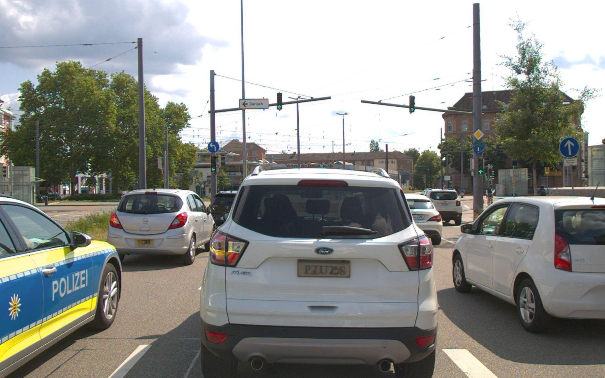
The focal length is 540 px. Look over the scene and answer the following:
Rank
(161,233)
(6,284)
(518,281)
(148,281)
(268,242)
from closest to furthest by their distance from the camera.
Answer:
(268,242), (6,284), (518,281), (148,281), (161,233)

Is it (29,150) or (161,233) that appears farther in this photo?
(29,150)

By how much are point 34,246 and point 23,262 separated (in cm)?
13

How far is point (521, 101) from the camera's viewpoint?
65.1ft

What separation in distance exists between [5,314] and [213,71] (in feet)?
82.2

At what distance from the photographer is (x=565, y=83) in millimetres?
19856

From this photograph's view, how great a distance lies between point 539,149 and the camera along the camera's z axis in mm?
18736

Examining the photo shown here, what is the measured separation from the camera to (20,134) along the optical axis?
76063 mm

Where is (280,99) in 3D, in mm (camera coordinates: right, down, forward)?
(-1110, -4348, 27597)

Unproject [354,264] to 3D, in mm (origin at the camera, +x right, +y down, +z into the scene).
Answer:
(343, 477, 3608)

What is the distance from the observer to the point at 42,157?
7602 cm

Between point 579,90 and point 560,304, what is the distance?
1611 centimetres

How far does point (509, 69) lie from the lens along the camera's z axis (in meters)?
20.2

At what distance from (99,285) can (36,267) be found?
1202 mm

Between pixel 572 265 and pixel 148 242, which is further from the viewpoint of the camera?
pixel 148 242

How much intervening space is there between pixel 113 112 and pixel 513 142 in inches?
2702

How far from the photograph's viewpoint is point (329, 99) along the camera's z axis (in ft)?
92.2

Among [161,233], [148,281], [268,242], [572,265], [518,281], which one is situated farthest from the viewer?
[161,233]

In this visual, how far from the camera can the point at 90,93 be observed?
7677 centimetres

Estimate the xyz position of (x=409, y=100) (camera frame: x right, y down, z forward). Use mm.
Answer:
(5493, -4362, 28069)

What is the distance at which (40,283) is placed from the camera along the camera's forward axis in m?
4.17

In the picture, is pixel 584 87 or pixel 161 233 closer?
pixel 161 233

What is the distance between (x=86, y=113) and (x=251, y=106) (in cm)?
5608
